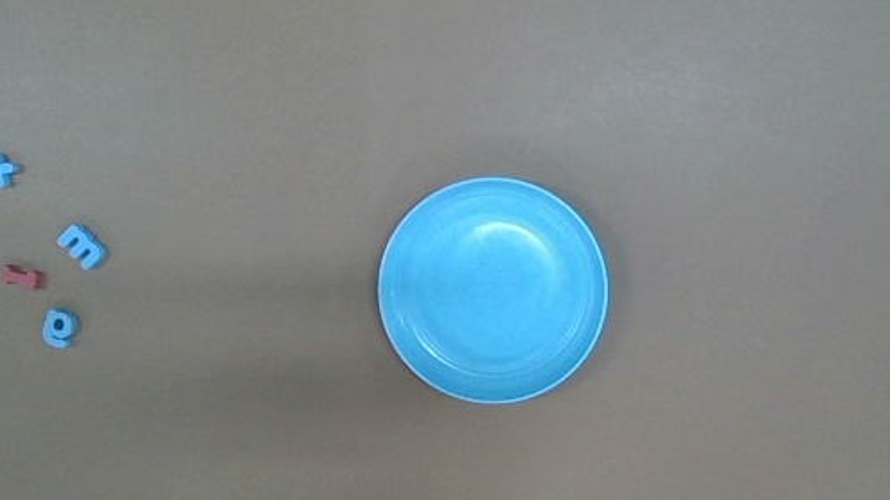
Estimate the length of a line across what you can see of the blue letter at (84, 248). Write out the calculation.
Physical size ≈ 4.0 cm
Opposite edges: (66, 230), (99, 263)
Apparent size = √((99 - 66)² + (263 - 230)²) = 47 px
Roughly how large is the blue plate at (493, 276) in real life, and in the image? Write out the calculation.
Physical size ≈ 19.6 cm
Opposite edges: (380, 290), (606, 290)
Apparent size = 606 - 380 = 226 px
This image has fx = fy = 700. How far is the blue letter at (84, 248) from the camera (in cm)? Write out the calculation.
Depth = focal length · physical size / apparent size = 700 · 4.0 / 47 = 59.6 cm
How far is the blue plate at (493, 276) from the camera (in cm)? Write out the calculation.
Depth = focal length · physical size / apparent size = 700 · 19.6 / 226 = 60.7 cm
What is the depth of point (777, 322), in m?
0.63
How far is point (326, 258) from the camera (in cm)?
61.9
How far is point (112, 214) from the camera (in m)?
0.61
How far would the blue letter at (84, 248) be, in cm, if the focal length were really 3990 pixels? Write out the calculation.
Depth = focal length · physical size / apparent size = 3990 · 4.0 / 47 = 339.6 cm
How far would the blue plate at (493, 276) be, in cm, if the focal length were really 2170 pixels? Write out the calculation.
Depth = focal length · physical size / apparent size = 2170 · 19.6 / 226 = 188.2 cm
